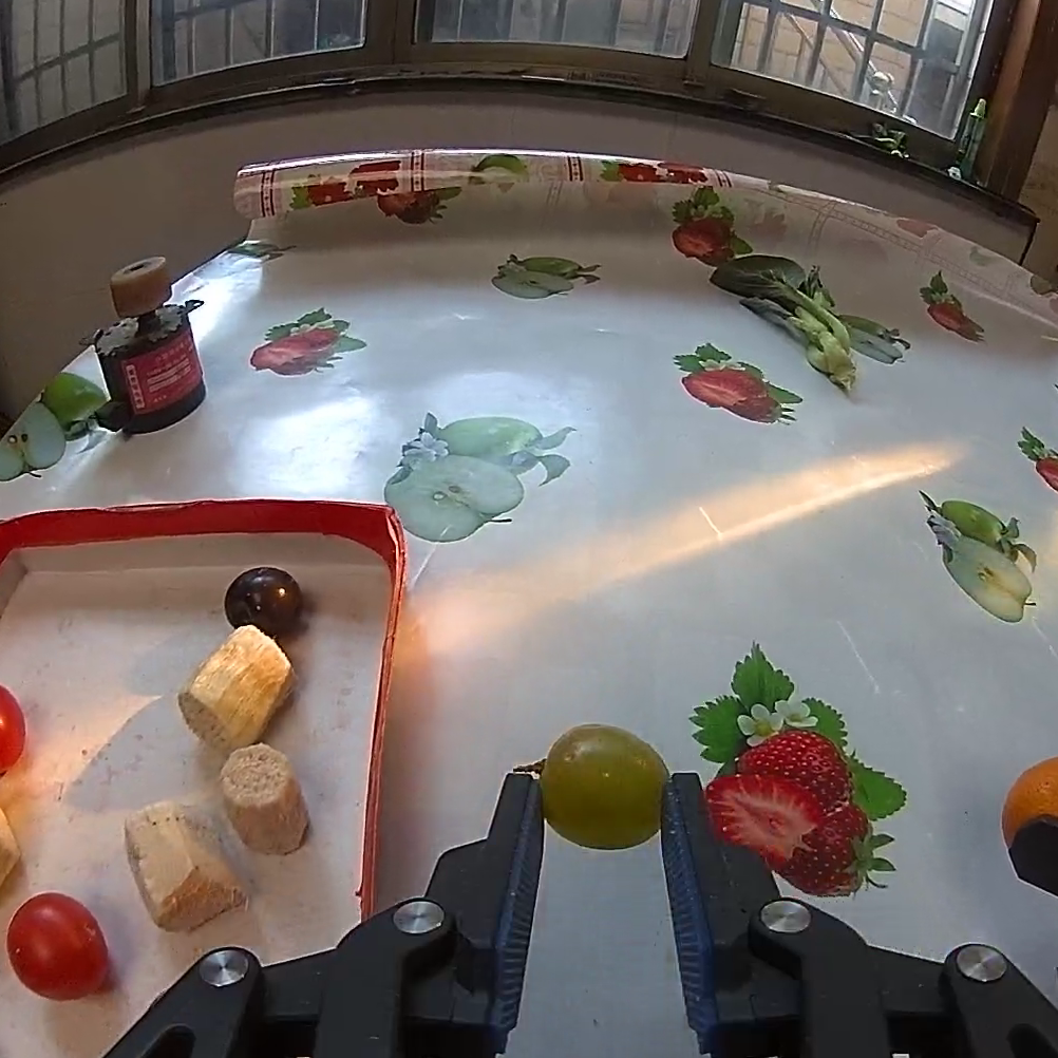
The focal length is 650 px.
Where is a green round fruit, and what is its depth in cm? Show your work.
Location: (605, 778)
Opposite edges: (592, 848), (610, 726)
Size in pixels = √((610 - 592)² + (848 - 726)²) = 123 px
Actual size ≈ 2.5 cm
Distance = focal length · actual size / size in pixels = 650 · 2.5 / 123 = 13.2 cm
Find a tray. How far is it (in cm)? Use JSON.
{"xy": [94, 611], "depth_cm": 20.8}
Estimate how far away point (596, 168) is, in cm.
42.5
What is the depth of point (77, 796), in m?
0.161
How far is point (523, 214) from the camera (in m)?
0.488
